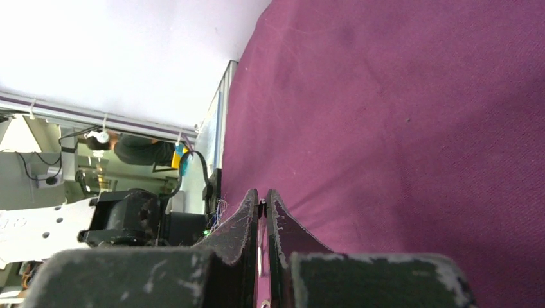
Q: Tell me the distance between the camera and pixel <123, 158>. Give it in cm. Answer in a sentence.
A: The depth of pixel <123, 158> is 259.6 cm.
Q: I need to know which is nearer the camera, pixel <427, 177> or pixel <101, 199>. Answer in a sentence.
A: The nearer to the camera, of pixel <427, 177> and pixel <101, 199>, is pixel <427, 177>.
Q: Of the two, pixel <159, 103> and pixel <407, 176>, which one is farther back? Answer in a sentence.
A: Depth comparison of pixel <159, 103> and pixel <407, 176>: the farther is pixel <159, 103>.
Q: i need the depth for pixel <122, 63>
Give it in cm. Answer in a sentence.
A: In this image, the depth of pixel <122, 63> is roughly 51.8 cm.
Q: Can you estimate how far pixel <122, 63> is from pixel <407, 176>? Give it in cm. Tell me briefly.
A: Straight-line distance, pixel <407, 176> to pixel <122, 63>: 55.6 cm.
